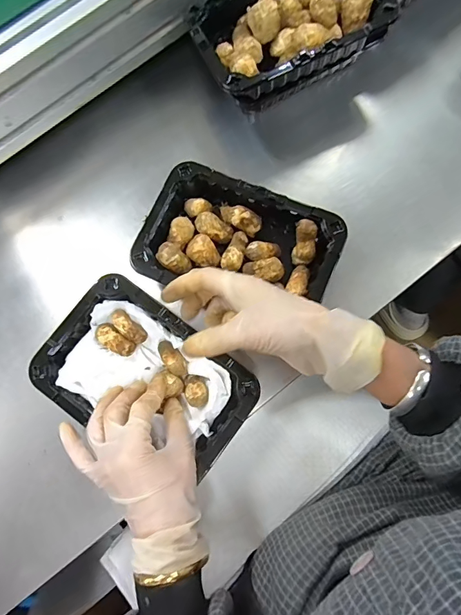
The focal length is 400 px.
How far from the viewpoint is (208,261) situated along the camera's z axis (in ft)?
1.315

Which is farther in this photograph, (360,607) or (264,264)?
(264,264)

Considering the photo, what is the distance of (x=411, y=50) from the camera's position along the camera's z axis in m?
0.462

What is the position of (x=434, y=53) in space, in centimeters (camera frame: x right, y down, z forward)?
(24.3, -30.1, 46.1)

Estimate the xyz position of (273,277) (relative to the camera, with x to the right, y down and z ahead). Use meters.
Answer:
(0.042, -0.029, 0.389)

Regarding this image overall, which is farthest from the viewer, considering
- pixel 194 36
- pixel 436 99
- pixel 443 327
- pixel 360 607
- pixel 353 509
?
pixel 443 327

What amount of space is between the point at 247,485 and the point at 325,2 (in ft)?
1.593

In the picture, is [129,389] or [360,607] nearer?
[360,607]

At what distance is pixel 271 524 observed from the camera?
401 mm

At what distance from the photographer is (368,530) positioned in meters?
0.333

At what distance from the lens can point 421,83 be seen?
0.448 m

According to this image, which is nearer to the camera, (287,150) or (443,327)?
(287,150)

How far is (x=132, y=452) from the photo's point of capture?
31.4 centimetres

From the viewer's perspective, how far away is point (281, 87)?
408 mm

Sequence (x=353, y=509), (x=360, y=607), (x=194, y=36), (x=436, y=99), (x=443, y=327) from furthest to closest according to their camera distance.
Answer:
(x=443, y=327) > (x=436, y=99) > (x=194, y=36) > (x=353, y=509) > (x=360, y=607)

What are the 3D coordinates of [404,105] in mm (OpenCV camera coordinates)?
(198, -229, 442)

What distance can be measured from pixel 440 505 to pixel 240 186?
0.349 meters

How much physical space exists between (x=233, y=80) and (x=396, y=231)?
226 millimetres

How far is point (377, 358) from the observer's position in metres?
0.273

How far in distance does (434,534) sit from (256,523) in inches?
9.05

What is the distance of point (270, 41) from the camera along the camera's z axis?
400mm

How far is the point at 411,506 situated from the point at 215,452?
180 mm

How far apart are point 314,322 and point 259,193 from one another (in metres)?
0.175
